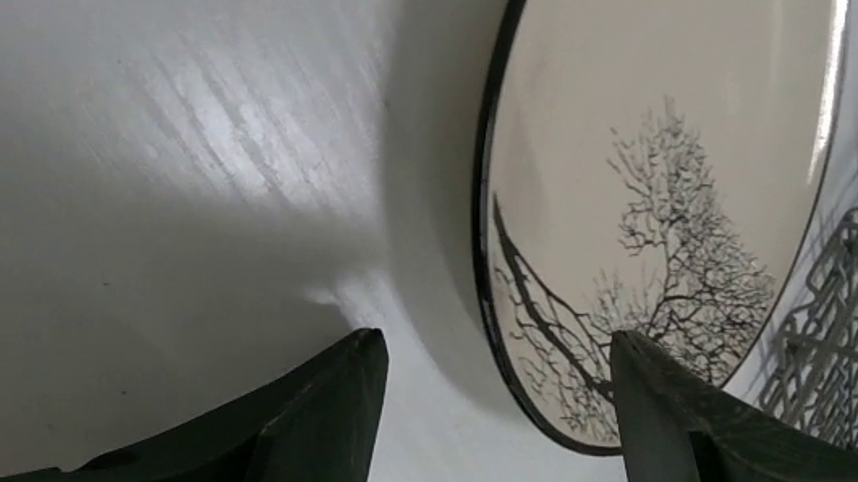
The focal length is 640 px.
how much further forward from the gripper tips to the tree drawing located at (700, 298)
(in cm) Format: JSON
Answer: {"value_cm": 7.1}
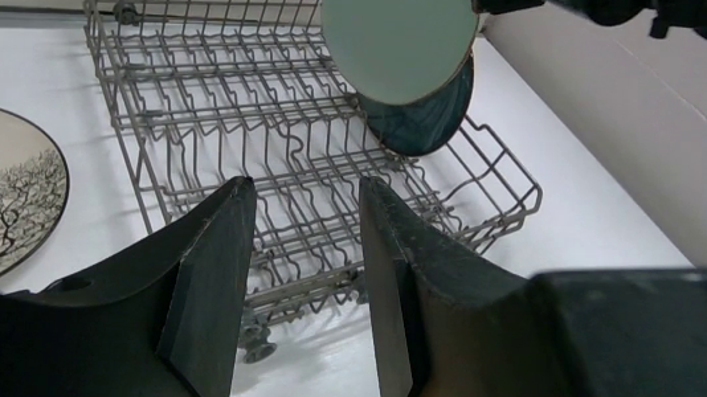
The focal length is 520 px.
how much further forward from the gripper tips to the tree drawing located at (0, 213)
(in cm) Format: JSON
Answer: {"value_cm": 14.7}
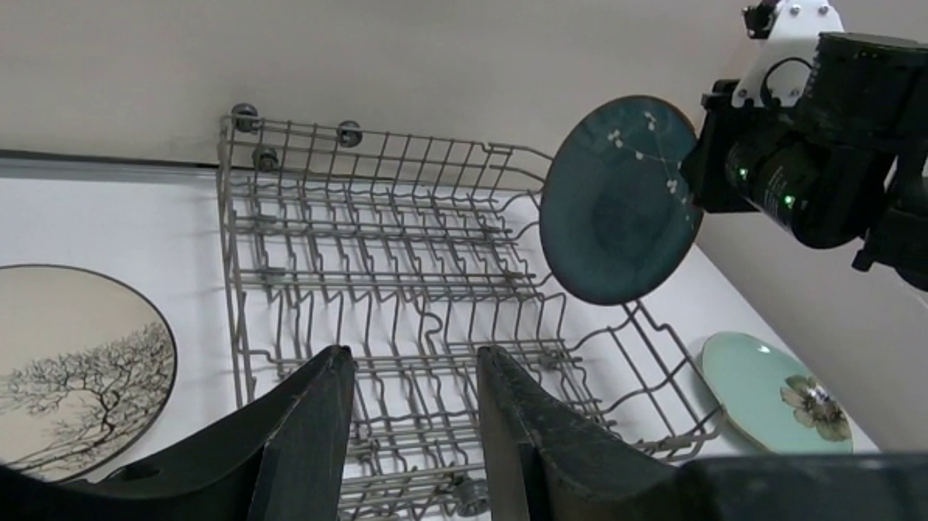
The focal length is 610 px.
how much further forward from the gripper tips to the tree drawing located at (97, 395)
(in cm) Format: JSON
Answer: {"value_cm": 15.0}
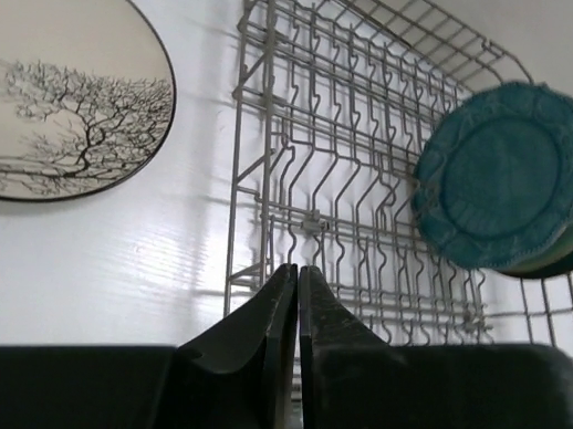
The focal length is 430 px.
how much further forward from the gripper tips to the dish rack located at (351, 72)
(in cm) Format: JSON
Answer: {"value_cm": 40.0}
